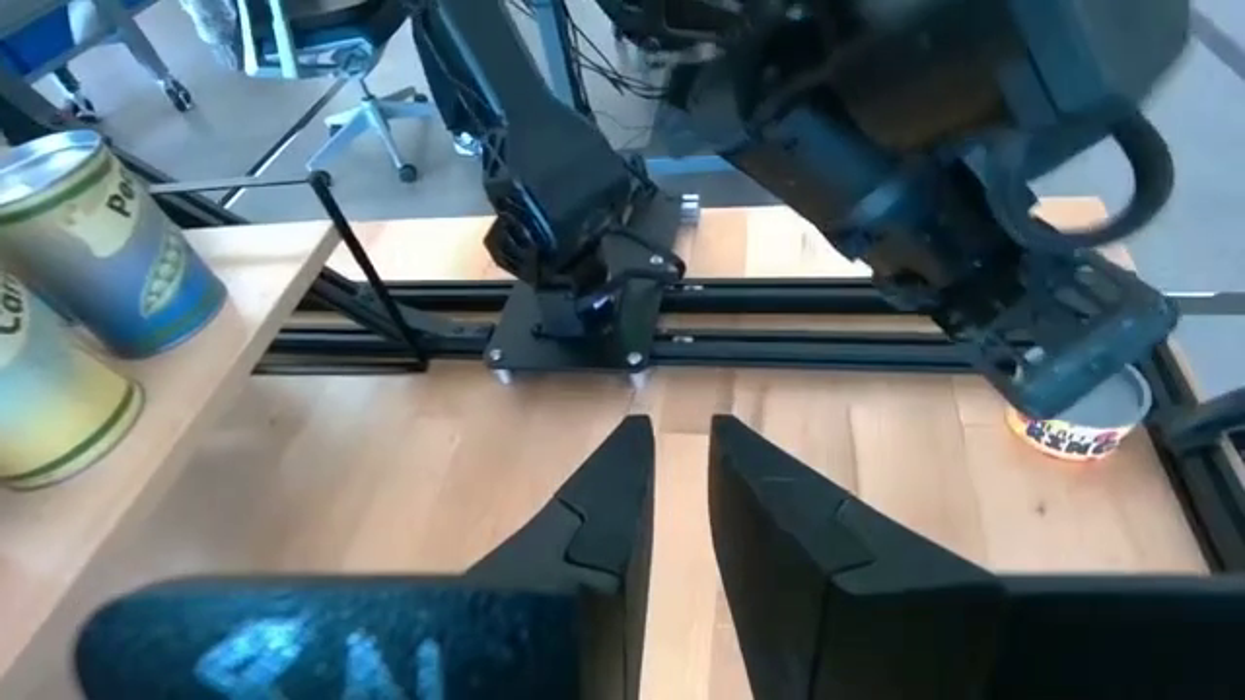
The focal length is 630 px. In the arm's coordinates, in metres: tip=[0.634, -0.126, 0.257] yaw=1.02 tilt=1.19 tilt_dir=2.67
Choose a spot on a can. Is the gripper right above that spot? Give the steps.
Can: at (98, 251)
Going straight down, the gripper lands: below the image
Error right in the image: about -0.269 m
Error up in the image: about 0.175 m
Image right, in the arm's axes = (cos(yaw), sin(yaw)) = (cos(1.02), sin(1.02)) = (0.523, 0.852)
Image up, in the arm's axes = (-sin(yaw), cos(yaw)) = (-0.852, 0.523)
Move = error right * image right + error up * image up = -0.269 * (0.523, 0.852) + 0.175 * (-0.852, 0.523) = (-0.290, -0.138) m
Goal = tip + move = (0.634, -0.126) + (-0.290, -0.138) = (0.344, -0.264) m
Distance to move = sqrt((-0.290)^2 + (-0.138)^2) = 0.321 m
Lined up (within 0.02 m)? 0.321 >= 0.02, so no
